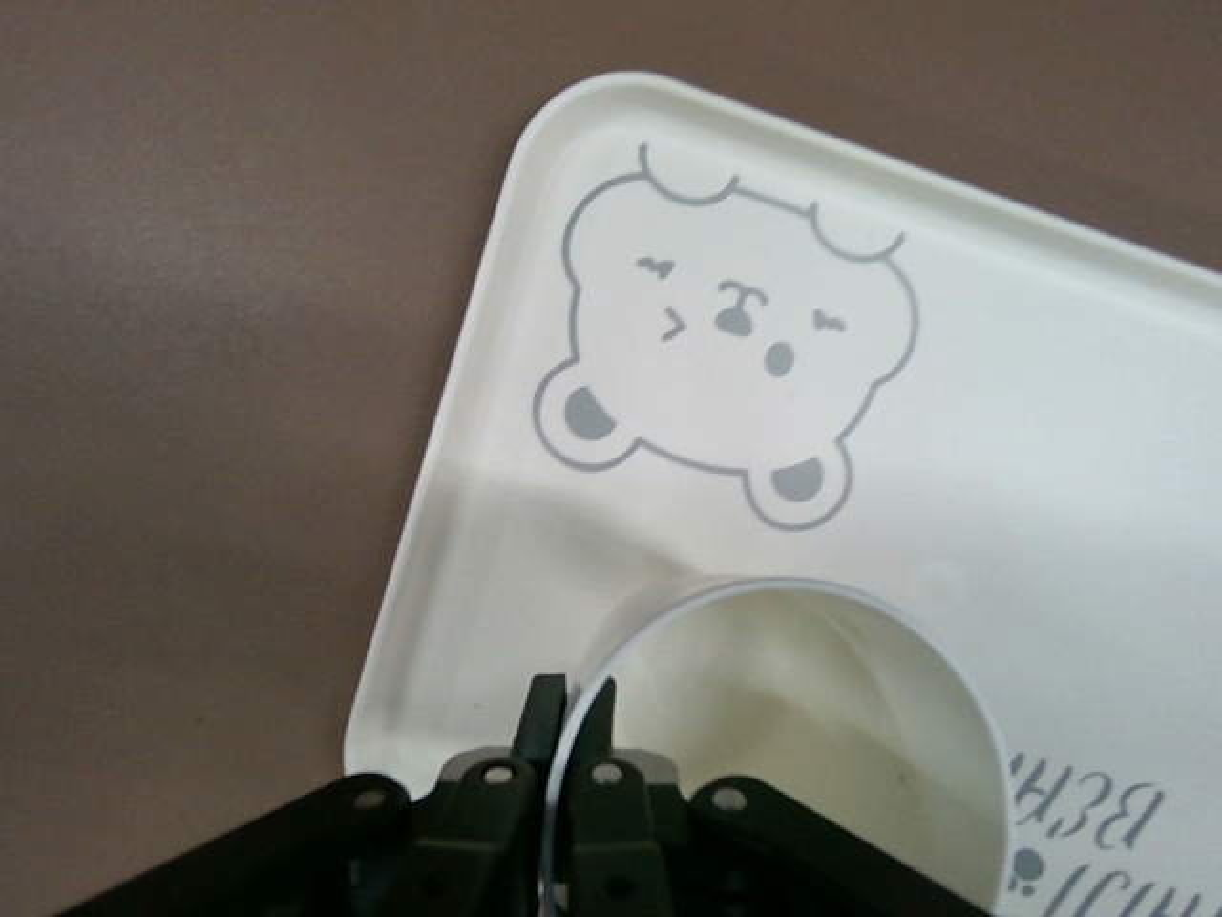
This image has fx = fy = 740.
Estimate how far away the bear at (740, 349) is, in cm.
21.0
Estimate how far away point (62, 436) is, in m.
0.200
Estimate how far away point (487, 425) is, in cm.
20.4
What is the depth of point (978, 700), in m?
0.137
